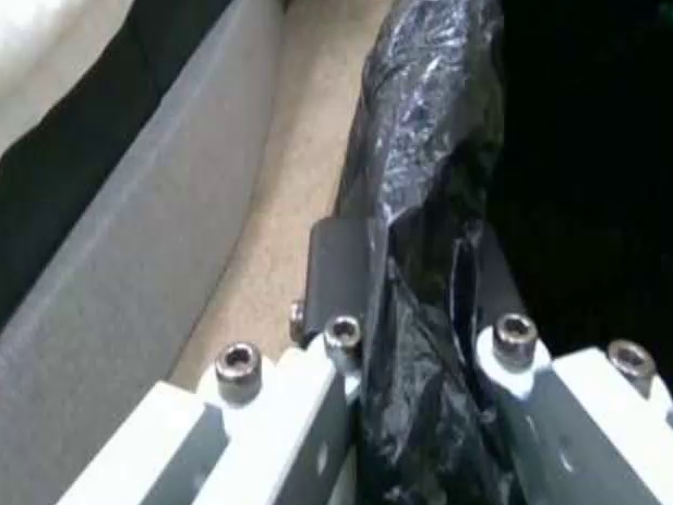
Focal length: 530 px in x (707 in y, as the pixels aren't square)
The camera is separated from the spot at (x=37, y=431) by 0.476 metres.
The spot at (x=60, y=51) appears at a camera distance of 0.463 metres.
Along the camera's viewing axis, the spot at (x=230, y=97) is 0.777 metres out.
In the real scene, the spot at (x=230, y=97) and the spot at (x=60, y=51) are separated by 0.328 metres, point to point.
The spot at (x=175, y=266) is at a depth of 0.637 metres.
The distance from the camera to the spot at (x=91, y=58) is 0.511 metres.
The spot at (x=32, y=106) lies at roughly 0.460 metres from the camera.
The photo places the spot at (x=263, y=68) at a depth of 0.922 metres.
